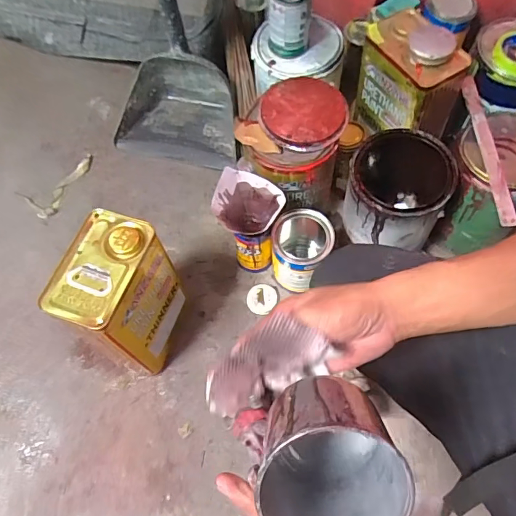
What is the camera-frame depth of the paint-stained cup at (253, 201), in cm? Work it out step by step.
Edge pixels: (214, 190), (277, 217)
Physical size across the view: about 11.8 cm
Size in pixels = sqrt((277 - 214)^2 + (217 - 190)^2) = 69 px
Focal length: about 440 px
Depth = focal length * physical size / size in pixels = 440 * 11.8 / 69 = 75.2 cm
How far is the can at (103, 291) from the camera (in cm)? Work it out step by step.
Edge pixels: (65, 251), (179, 315)
Physical size across the view: about 21.1 cm
Size in pixels = sqrt((179 - 65)^2 + (315 - 251)^2) = 131 px
Depth = focal length * physical size / size in pixels = 440 * 21.1 / 131 = 70.9 cm
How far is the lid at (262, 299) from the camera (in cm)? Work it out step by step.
Edge pixels: (245, 299), (278, 299)
Physical size across the view: about 6.4 cm
Size in pixels = 278 - 245 = 33 px
Depth = focal length * physical size / size in pixels = 440 * 6.4 / 33 = 85.3 cm
